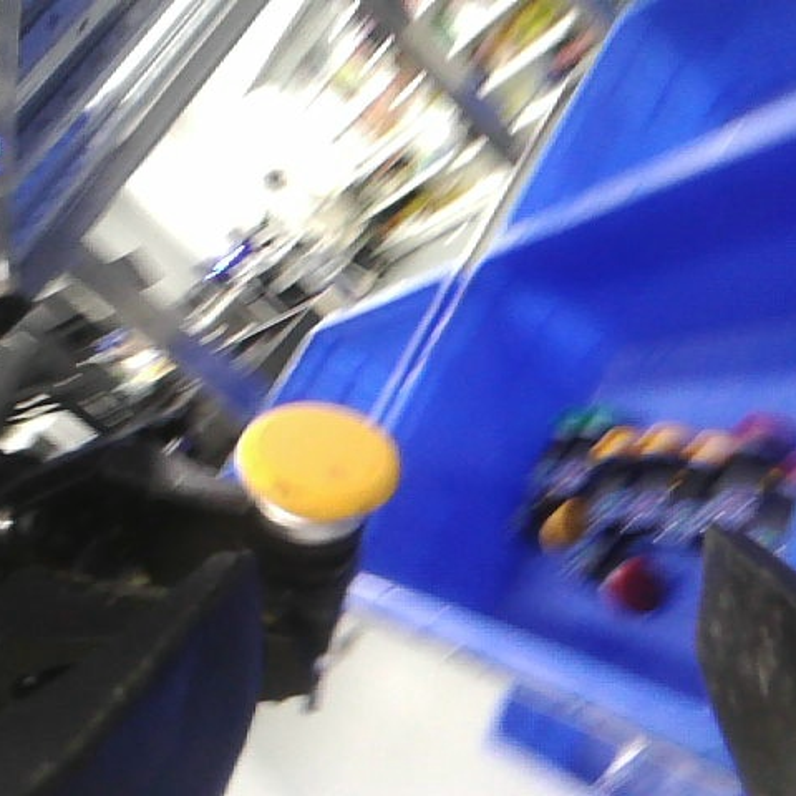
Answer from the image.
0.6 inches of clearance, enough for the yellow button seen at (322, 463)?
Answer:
no
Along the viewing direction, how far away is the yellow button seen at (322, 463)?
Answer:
19.2 centimeters
